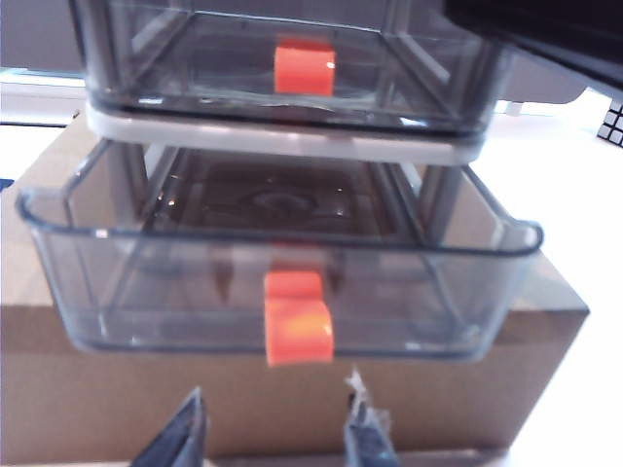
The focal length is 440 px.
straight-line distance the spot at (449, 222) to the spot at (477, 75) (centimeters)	5.6
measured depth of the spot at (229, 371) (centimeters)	17.4
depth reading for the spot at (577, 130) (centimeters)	71.7
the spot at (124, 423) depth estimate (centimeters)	18.5
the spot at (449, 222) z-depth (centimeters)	17.2
